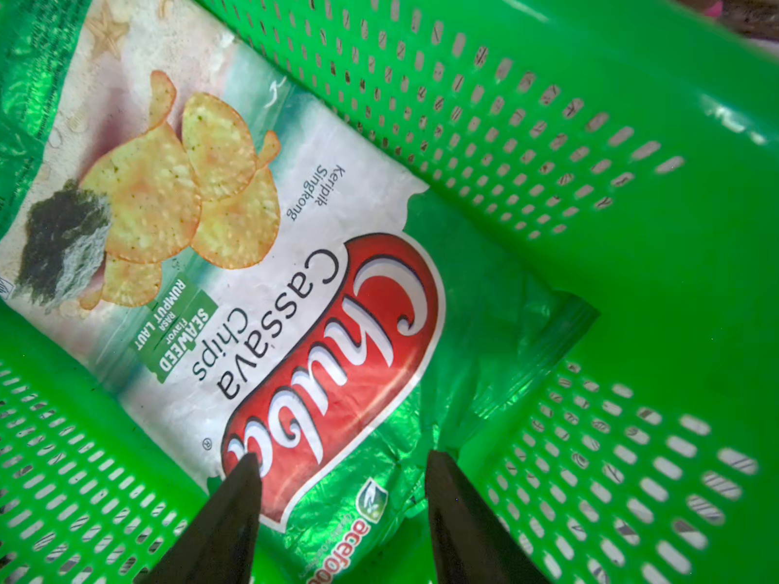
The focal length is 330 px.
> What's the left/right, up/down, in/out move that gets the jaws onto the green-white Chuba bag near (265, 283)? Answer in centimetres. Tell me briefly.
Should be 4.0 cm to the left, 1.9 cm up and 7.9 cm forward.
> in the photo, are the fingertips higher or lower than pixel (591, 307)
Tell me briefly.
In the photo, the fingertips appear lower than pixel (591, 307).
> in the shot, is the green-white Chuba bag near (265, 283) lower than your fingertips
No.
